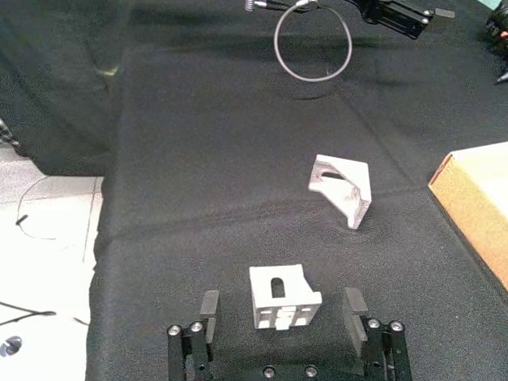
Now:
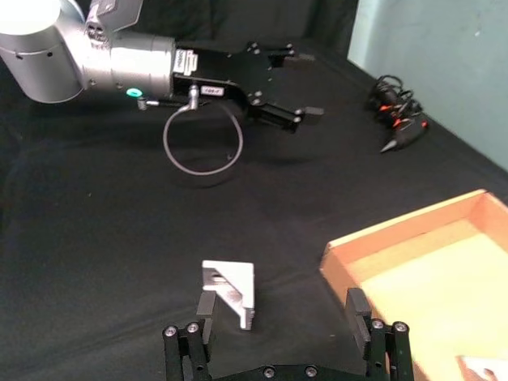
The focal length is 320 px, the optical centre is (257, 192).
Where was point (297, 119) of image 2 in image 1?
[425, 20]
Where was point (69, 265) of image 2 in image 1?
[179, 153]
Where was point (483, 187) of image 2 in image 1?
out of view
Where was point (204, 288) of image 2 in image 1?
[309, 187]
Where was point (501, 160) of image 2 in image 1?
out of view
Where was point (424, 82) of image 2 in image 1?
out of view
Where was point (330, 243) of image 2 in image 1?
[452, 153]
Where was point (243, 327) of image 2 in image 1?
[350, 225]
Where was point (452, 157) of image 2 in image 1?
out of view
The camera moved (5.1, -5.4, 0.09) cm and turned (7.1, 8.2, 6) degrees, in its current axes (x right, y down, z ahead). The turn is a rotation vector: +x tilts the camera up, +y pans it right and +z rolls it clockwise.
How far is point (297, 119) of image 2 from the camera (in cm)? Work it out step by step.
Same point in image 1: (425, 20)
Lens distortion: small
With the camera's turn undone = (425, 20) rotated by (-7.1, -8.2, -6) degrees = (348, 64)
Disparity in y = 64 - 119 = -55 px
Pixels from centre = 64 - 192 = -128 px
Depth = (focal length * move down - pixels from centre * move ahead) / disparity = (320 * (-5.4) - (-128) * 0.09) / (-55) = (-1728 - (-11.52)) / (-55) = -1716.48 / (-55) = 31.2 cm
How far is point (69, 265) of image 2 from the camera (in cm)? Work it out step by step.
Same point in image 1: (179, 153)
Lens distortion: small
With the camera's turn undone = (179, 153) rotated by (-7.1, -8.2, -6) degrees = (127, 203)
Disparity in y = 203 - 265 = -62 px
Pixels from centre = 203 - 192 = 11 px
Depth = (focal length * move down - pixels from centre * move ahead) / disparity = (320 * (-5.4) - 11 * 0.09) / (-62) = (-1728 - 0.99) / (-62) = -1728.99 / (-62) = 27.9 cm
